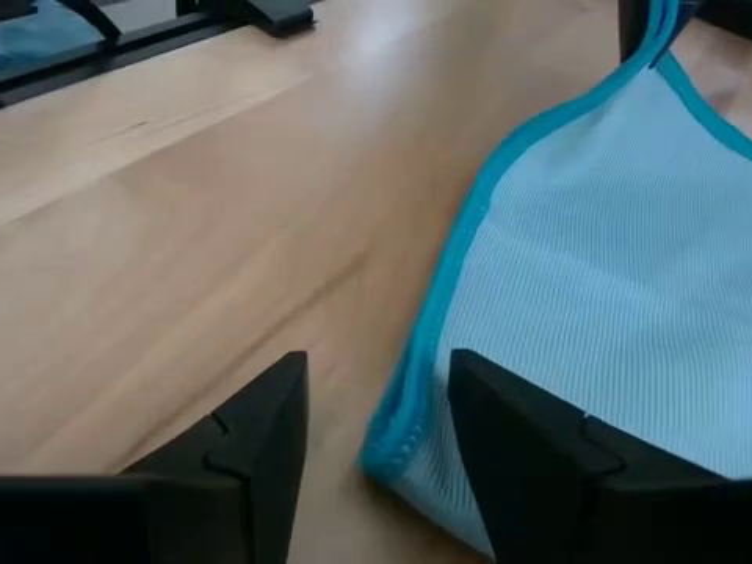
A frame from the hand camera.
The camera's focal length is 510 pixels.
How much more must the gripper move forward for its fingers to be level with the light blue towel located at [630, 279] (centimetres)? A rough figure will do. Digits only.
5
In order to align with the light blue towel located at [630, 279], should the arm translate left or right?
right
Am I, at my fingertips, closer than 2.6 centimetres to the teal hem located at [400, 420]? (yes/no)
yes
